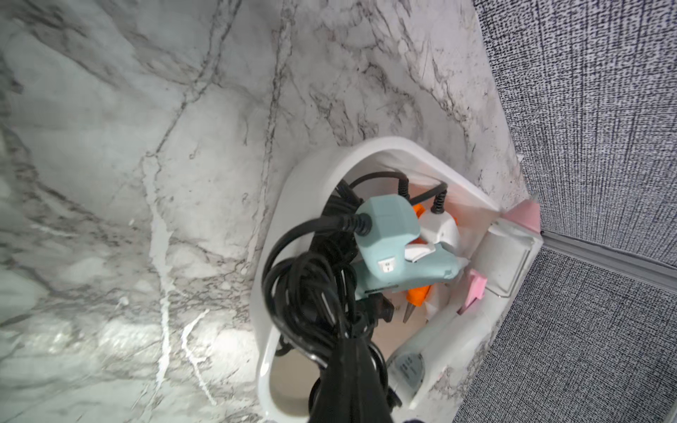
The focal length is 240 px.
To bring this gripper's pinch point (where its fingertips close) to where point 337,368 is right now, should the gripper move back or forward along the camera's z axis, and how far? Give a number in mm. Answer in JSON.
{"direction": "back", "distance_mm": 21}

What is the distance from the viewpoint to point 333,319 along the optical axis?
4.03 inches

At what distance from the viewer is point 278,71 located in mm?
134

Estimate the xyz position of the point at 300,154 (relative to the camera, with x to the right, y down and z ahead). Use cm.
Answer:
(-3.0, -3.8, 15.7)

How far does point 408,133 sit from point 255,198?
0.140 metres

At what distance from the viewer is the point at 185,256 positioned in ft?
0.442

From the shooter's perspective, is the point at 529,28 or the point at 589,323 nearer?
the point at 529,28

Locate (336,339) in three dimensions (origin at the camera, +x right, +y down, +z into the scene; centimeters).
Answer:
(-0.4, 4.9, 9.9)

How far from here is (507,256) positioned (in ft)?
0.638

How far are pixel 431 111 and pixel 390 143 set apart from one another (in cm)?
12.7

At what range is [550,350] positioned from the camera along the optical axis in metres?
0.556

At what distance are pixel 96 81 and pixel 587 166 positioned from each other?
53.1 cm

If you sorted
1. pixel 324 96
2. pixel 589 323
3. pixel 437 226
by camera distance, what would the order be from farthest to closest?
pixel 589 323 → pixel 437 226 → pixel 324 96

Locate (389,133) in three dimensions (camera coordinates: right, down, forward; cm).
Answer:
(3.6, -6.3, 19.6)

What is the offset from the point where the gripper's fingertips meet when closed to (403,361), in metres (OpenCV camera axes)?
(0.036, 0.035, 0.053)

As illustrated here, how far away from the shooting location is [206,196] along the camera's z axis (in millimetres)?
132

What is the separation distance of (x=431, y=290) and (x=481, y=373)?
0.566m

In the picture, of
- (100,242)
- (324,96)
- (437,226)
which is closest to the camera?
(100,242)

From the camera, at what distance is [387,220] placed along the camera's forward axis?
0.118 metres

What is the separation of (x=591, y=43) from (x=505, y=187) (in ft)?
0.587

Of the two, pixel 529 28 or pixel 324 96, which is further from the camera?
pixel 529 28

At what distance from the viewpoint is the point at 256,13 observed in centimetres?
12.0

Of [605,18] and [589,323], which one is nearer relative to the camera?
[605,18]

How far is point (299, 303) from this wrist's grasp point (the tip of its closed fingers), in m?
0.025

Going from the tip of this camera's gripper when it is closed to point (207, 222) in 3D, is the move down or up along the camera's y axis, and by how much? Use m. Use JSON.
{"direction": "up", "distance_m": 0.047}

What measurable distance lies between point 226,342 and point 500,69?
1.179 ft

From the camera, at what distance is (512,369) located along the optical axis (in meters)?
0.587
